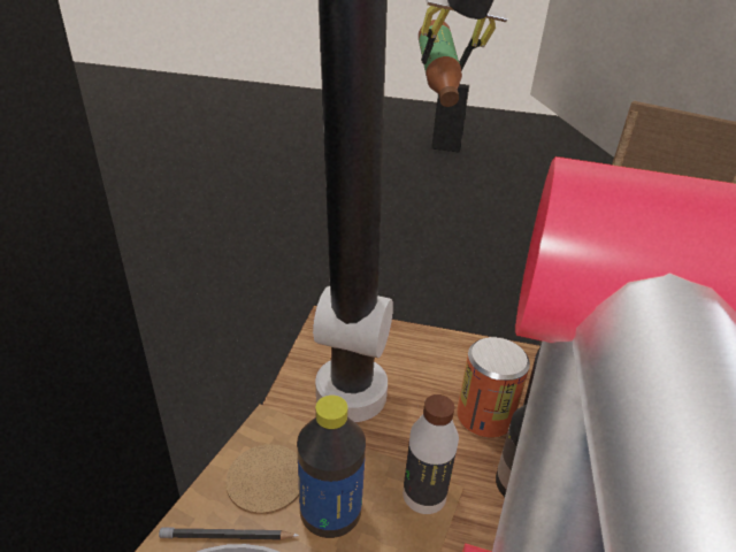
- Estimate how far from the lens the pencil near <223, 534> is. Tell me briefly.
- Close to 568 millimetres.
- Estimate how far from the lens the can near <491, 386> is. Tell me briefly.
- Close to 649 millimetres.
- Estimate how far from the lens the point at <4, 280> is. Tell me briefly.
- Close to 726 millimetres.
